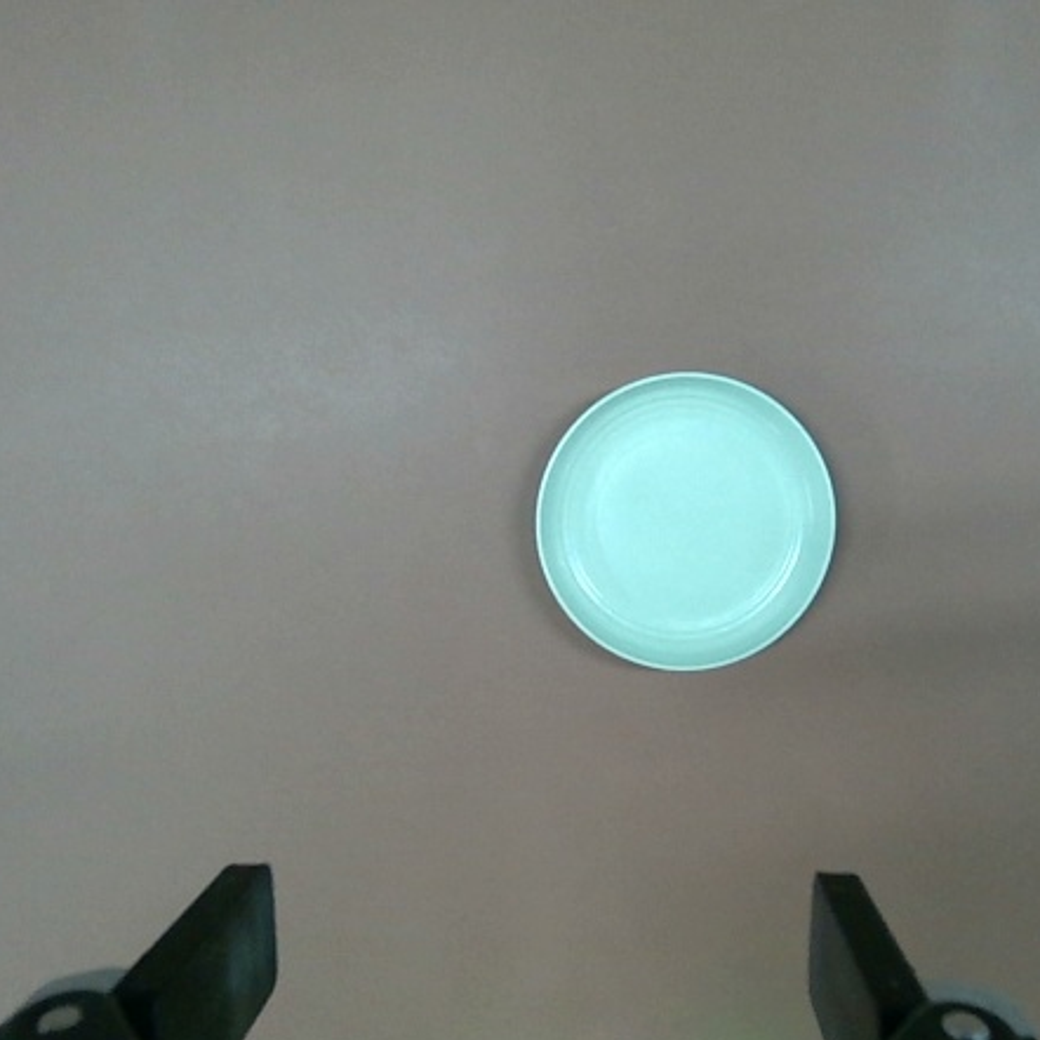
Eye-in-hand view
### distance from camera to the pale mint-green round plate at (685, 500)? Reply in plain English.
The camera is 627 millimetres from the pale mint-green round plate at (685, 500).

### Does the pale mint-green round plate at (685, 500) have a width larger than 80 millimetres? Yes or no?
yes

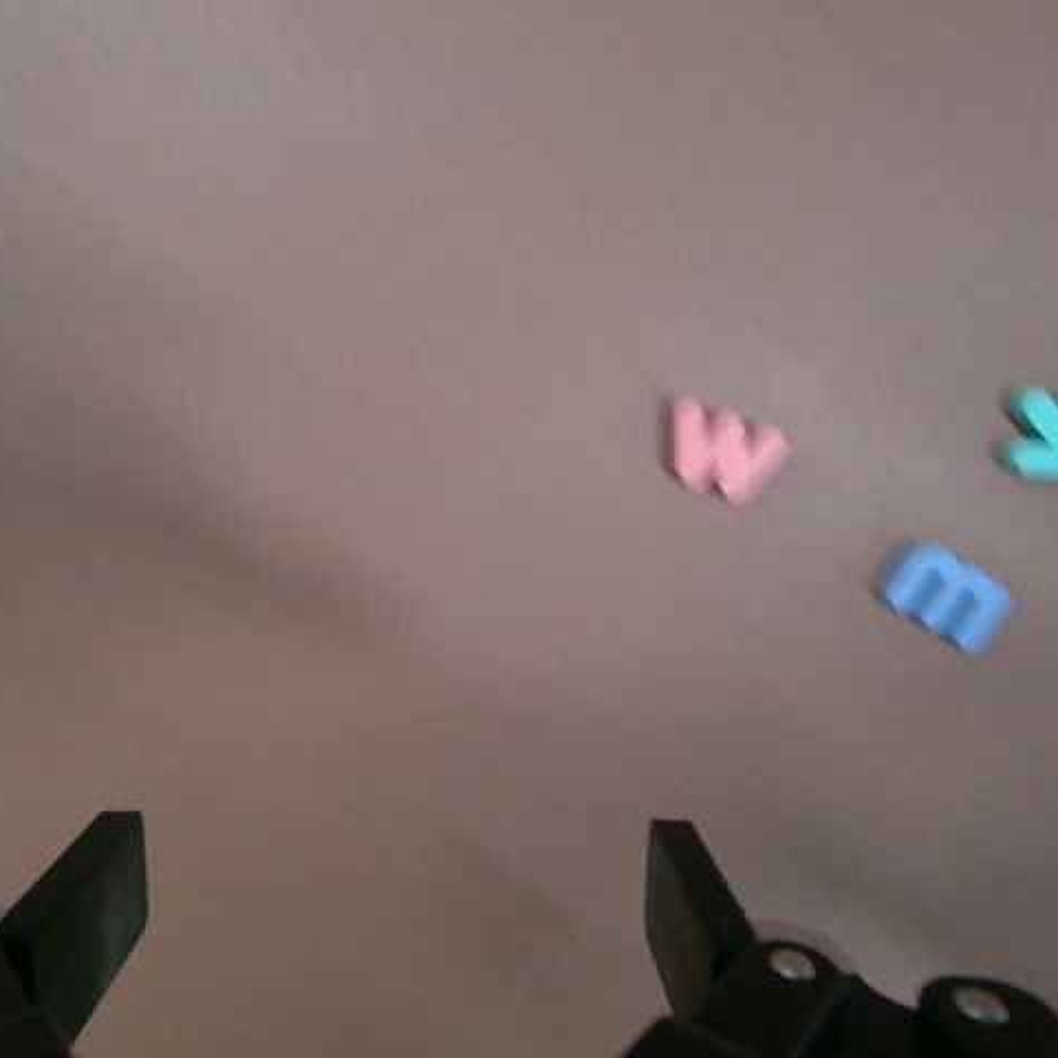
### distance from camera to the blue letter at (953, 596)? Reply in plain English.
The camera is 278 millimetres from the blue letter at (953, 596).

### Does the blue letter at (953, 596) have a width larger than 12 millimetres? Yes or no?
yes

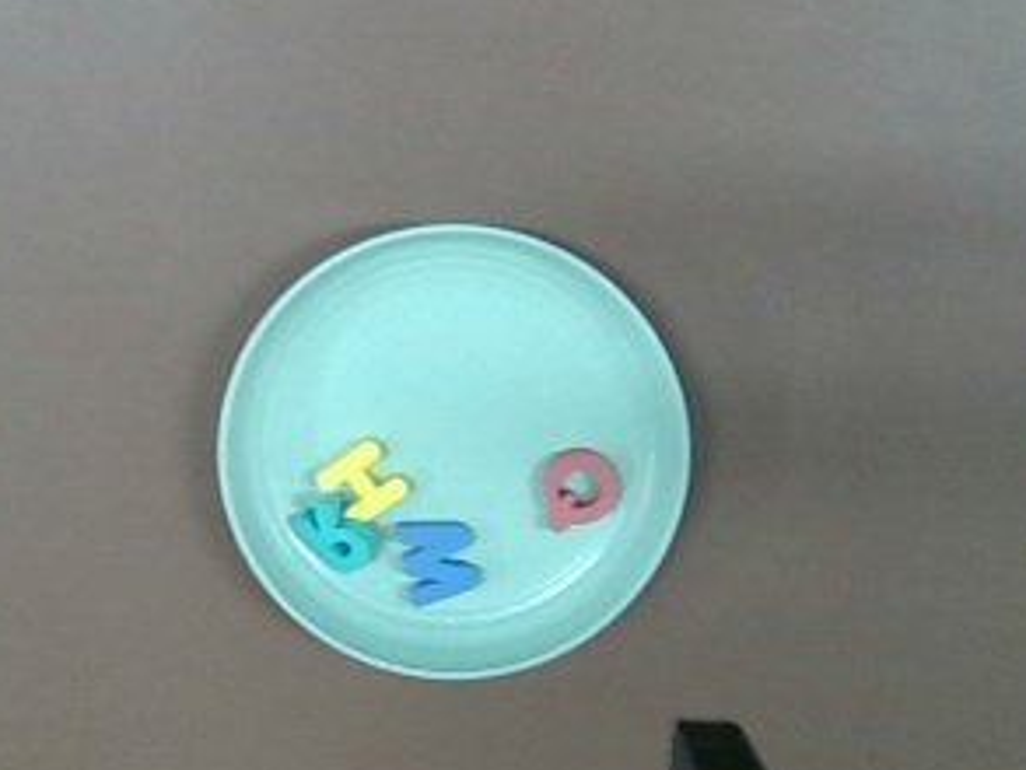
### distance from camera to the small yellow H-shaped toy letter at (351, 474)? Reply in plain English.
The camera is 596 millimetres from the small yellow H-shaped toy letter at (351, 474).

